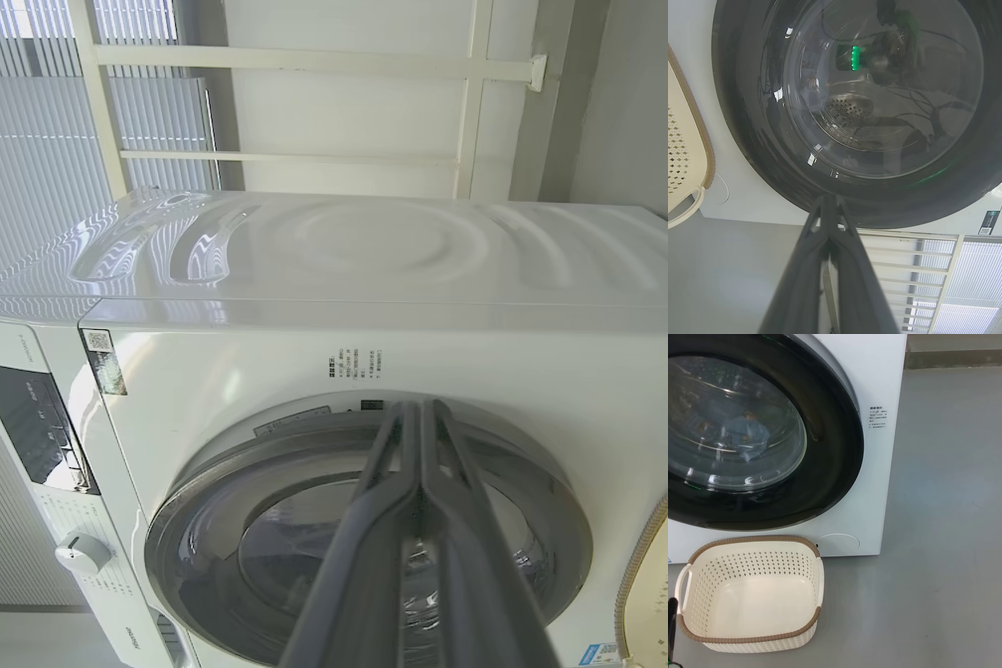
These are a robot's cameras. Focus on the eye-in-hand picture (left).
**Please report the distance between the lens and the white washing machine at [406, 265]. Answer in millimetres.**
Estimated at 488 millimetres.

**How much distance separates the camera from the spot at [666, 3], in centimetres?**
Estimated at 67.2 centimetres.

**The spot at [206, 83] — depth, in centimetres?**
Around 110.5 centimetres.

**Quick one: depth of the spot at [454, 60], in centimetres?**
Maybe 99.0 centimetres.

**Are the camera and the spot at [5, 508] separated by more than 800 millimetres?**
Yes.

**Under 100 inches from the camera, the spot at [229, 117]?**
Yes.

